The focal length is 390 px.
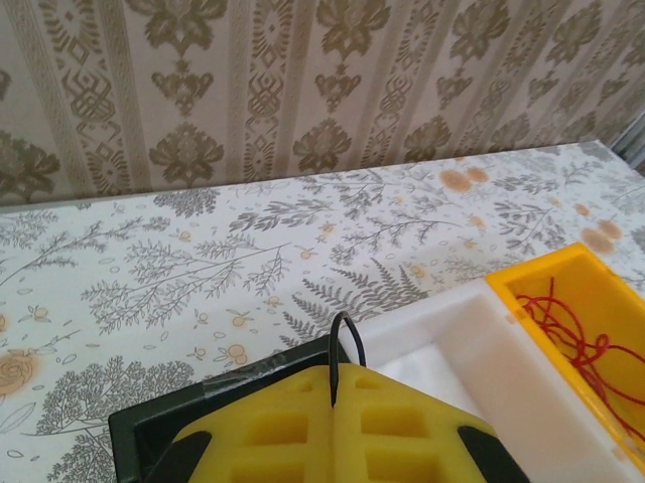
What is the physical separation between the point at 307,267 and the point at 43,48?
252 mm

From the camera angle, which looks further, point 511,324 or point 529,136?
point 529,136

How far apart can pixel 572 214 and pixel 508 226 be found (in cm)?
11.2

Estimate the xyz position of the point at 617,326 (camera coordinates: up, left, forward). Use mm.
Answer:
(-68, -234, 312)

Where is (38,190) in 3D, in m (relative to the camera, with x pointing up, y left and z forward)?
(0.046, 0.258, 0.350)

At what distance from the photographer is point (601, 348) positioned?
31.2cm

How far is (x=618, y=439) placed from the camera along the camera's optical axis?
0.220m

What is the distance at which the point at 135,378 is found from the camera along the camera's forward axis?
0.261 metres

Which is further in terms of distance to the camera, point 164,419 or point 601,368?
point 601,368

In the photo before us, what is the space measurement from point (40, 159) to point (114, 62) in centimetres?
11.0

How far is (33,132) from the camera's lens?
12.20 inches

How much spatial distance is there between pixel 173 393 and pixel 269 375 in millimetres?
47

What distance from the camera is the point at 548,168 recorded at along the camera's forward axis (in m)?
0.549

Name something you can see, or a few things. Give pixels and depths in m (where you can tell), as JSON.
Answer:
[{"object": "yellow bin", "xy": [564, 292], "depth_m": 0.343}, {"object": "dark cable", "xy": [345, 337]}, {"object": "papered wall", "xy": [302, 81], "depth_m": 0.361}, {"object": "red cables", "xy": [579, 337]}, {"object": "white bin", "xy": [453, 362], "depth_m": 0.312}]

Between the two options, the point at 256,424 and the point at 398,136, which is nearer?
the point at 256,424

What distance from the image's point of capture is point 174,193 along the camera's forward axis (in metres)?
0.373

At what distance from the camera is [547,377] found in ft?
0.787

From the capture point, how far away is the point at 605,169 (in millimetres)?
582
